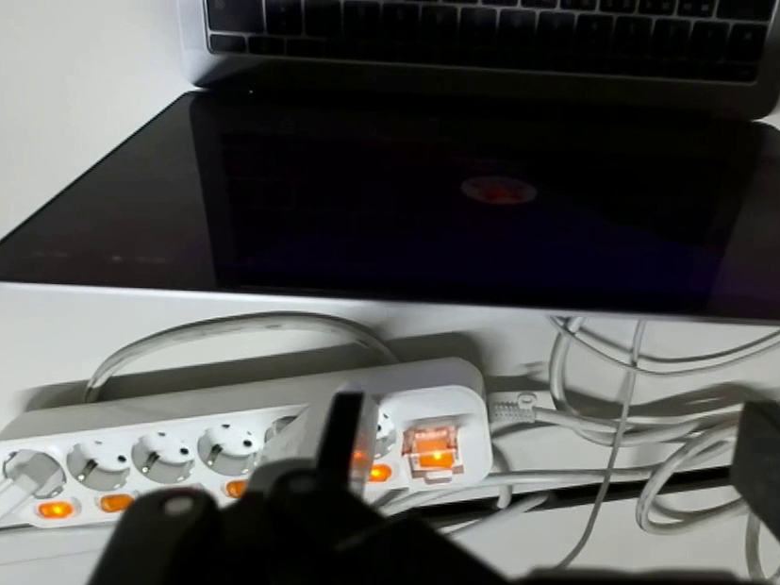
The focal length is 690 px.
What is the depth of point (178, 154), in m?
0.27
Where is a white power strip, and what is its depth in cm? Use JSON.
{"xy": [134, 446], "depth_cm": 42.8}
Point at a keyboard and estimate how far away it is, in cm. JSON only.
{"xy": [637, 39], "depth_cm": 34.1}
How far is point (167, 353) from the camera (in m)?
0.44
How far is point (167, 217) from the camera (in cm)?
22.1
